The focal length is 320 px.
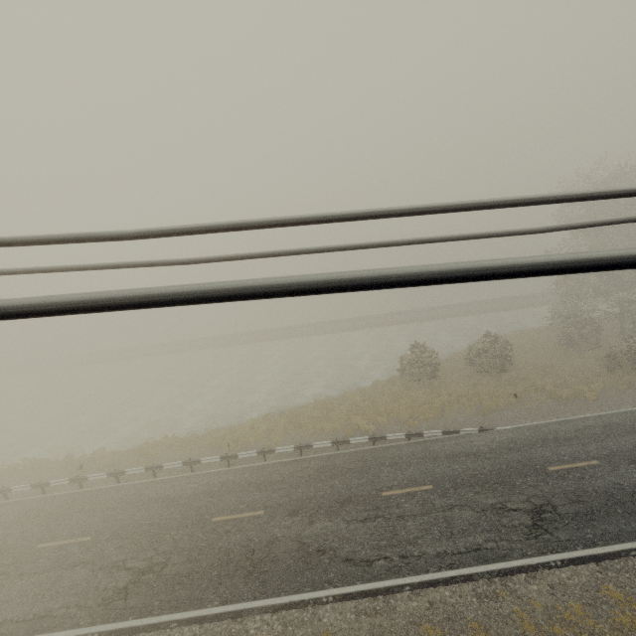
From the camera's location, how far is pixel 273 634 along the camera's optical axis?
30.9ft

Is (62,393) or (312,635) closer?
(312,635)

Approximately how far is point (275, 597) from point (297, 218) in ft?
41.5

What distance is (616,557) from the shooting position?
10.2 meters

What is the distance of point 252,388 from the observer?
1177 inches

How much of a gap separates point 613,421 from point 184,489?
22436mm

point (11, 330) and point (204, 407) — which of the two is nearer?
point (204, 407)

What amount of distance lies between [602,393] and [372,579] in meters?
19.1

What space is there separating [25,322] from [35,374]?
64.8 feet

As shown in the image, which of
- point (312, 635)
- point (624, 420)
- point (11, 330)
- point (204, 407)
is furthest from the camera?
point (11, 330)

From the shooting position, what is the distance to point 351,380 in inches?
1117

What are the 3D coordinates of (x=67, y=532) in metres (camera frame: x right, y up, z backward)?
(-11.11, -9.48, -14.08)

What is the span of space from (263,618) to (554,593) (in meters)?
8.78

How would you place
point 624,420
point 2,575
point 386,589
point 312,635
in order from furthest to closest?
1. point 624,420
2. point 2,575
3. point 386,589
4. point 312,635

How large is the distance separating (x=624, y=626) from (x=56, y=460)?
90.9 ft

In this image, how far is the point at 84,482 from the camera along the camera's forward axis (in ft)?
59.0

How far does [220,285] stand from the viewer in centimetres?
116

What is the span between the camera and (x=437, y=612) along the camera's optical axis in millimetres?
9398

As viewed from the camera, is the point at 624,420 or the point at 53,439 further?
the point at 53,439

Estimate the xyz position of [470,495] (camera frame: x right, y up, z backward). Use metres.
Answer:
(6.30, -7.32, -13.12)
